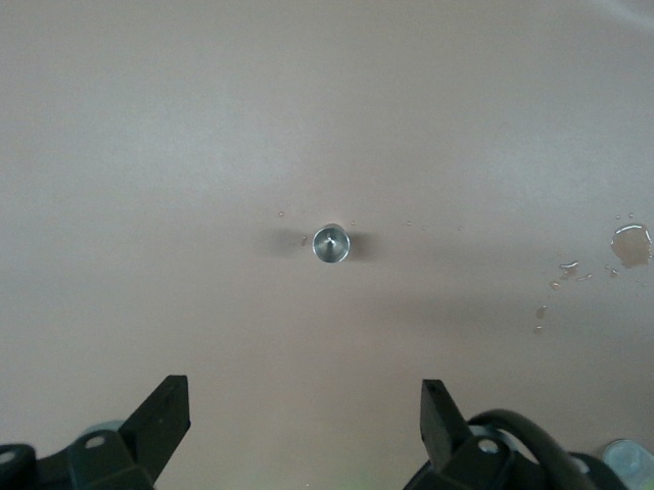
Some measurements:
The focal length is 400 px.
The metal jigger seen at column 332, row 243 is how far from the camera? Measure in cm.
52.9 centimeters
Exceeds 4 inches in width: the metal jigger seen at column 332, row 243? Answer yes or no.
no
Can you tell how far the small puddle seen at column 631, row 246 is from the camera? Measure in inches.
24.7 inches
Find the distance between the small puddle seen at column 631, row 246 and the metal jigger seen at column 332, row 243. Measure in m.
0.487 meters
